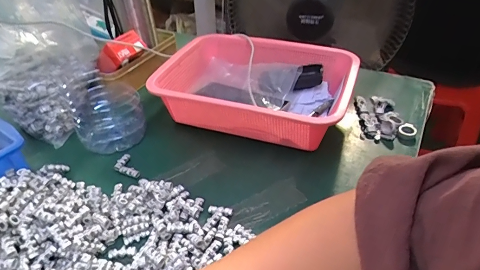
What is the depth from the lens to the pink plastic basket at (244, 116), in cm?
58.7
